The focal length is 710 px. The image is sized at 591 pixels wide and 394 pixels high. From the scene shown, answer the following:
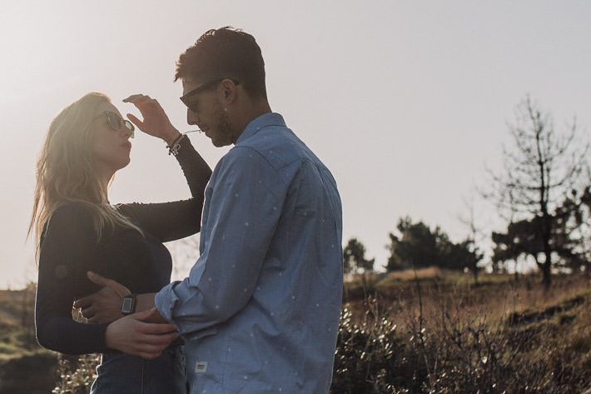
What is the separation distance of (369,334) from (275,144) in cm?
489

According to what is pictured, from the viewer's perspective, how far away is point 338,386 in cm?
606

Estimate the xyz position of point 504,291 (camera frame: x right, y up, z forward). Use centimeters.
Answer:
(372, -165, 1414)

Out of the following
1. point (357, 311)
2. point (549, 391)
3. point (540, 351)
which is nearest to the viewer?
point (549, 391)

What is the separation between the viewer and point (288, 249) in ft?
6.93

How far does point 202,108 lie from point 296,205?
18.3 inches

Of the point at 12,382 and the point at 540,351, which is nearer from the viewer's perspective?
the point at 540,351

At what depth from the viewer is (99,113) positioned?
111 inches

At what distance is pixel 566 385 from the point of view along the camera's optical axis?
750 centimetres

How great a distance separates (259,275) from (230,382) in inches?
11.6

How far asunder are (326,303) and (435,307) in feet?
23.7

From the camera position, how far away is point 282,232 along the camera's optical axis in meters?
2.12

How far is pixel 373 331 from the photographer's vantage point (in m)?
6.80

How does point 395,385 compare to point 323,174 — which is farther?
point 395,385

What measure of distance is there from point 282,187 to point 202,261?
0.30 metres

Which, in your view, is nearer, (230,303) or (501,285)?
(230,303)

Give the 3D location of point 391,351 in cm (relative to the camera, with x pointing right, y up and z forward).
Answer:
(79, -131, 658)

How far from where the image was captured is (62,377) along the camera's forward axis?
8.02m

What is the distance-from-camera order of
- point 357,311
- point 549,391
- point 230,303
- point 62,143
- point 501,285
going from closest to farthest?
point 230,303 → point 62,143 → point 549,391 → point 357,311 → point 501,285

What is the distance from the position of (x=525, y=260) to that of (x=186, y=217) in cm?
3059

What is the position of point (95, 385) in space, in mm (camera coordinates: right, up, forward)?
(-685, -634, 2451)

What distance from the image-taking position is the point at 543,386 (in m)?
6.45

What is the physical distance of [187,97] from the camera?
2309 mm
